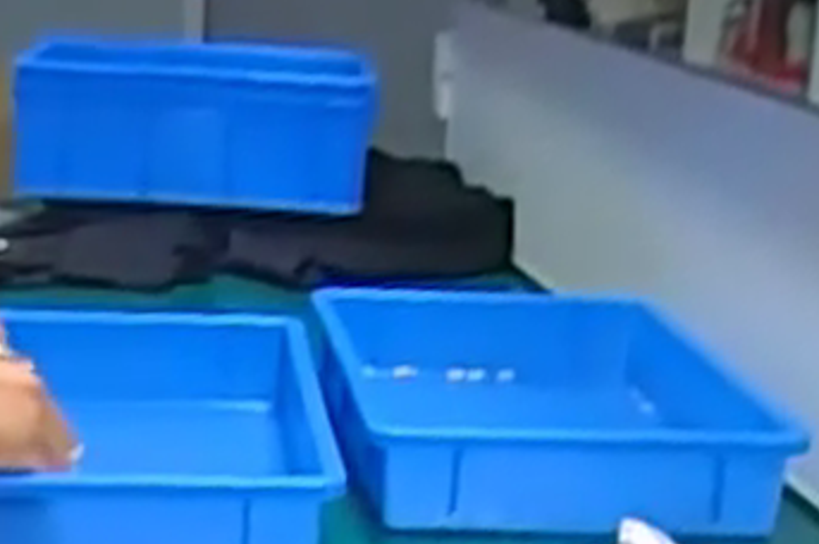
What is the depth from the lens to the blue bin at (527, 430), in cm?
123.3
